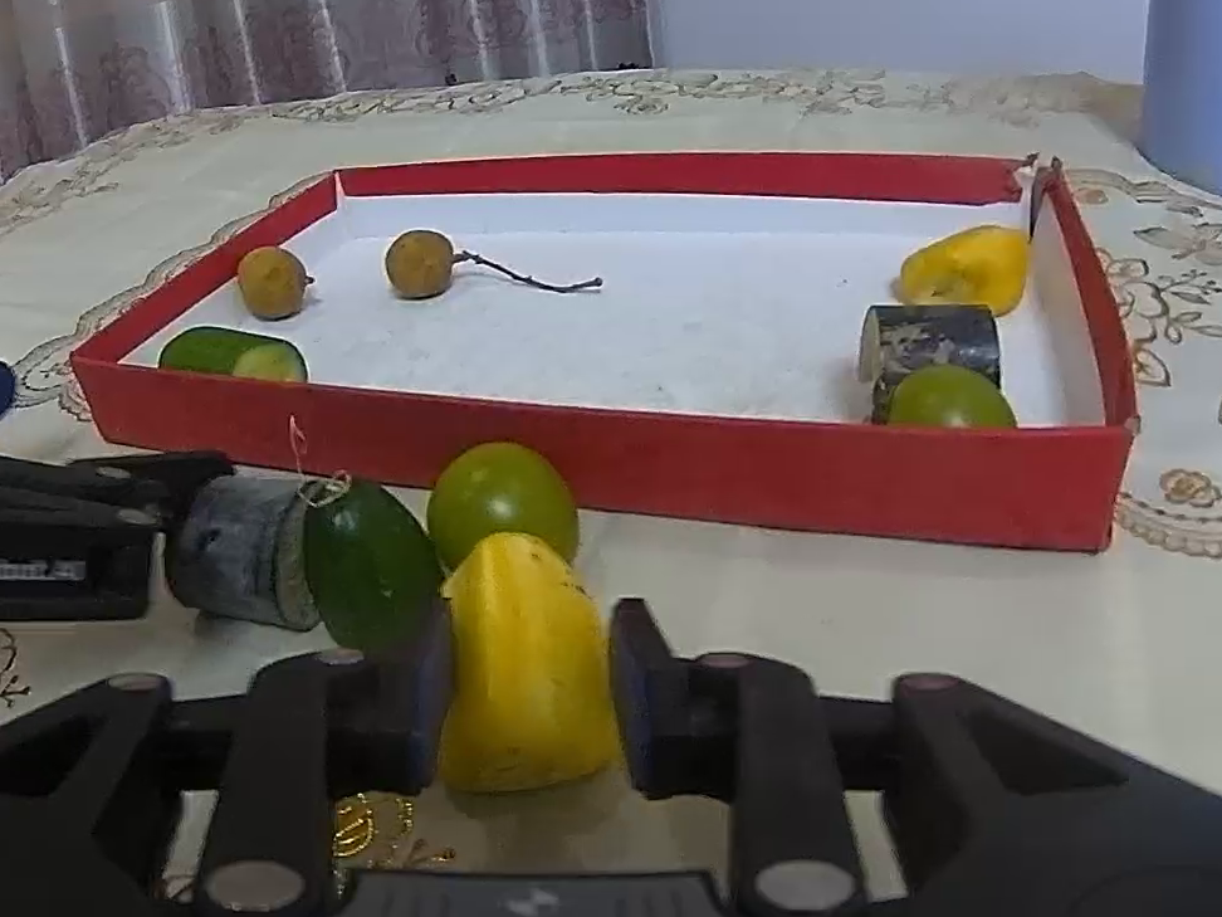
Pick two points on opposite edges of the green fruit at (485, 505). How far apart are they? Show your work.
Actual size ~ 3.3 cm
Endpoints: (427, 510), (572, 499)
Apparent size = sqrt((572 - 427)**2 + (510 - 499)**2) = 145 px
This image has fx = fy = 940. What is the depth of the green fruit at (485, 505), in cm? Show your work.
Depth = focal length * actual size / apparent size = 940 * 3.3 / 145 = 21.4 cm
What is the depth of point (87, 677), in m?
0.204
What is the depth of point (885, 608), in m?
0.194
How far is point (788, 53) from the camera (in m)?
1.275
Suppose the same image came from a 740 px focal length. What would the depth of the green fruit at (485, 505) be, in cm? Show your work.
Depth = focal length * actual size / apparent size = 740 * 3.3 / 145 = 16.8 cm
